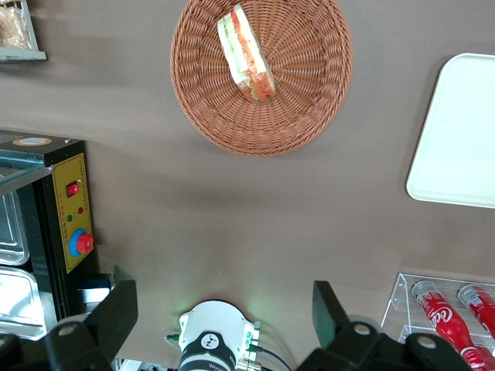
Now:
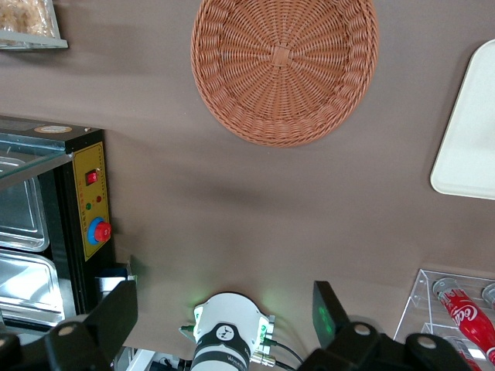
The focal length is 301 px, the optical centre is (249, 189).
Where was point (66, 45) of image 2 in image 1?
[44, 57]
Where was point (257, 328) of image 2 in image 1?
[242, 334]
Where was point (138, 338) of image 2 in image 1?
[125, 348]
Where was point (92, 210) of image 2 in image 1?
[73, 222]
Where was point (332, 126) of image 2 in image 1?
[310, 136]
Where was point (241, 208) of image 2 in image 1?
[224, 216]
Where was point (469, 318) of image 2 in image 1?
[445, 320]
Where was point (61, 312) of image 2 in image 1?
[43, 326]
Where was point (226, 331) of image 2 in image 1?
[211, 340]
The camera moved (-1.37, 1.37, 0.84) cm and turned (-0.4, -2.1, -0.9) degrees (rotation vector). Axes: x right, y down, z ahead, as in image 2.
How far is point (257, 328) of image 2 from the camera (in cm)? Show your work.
Match in image 1: (242, 334)
Lens distortion: small
Without the rotation = (242, 334) rotated by (0.4, 2.1, 0.9) degrees = (251, 331)
Parallax in x = 251 - 257 = -6 px, too small to triangulate
Depth ≈ 68.3 cm
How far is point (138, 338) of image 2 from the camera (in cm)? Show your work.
Match in image 1: (125, 348)
Lens distortion: small
Without the rotation = (125, 348) rotated by (0.4, 2.1, 0.9) degrees = (136, 341)
Parallax in y = 341 - 338 = 3 px, too small to triangulate
Depth ≈ 84.4 cm
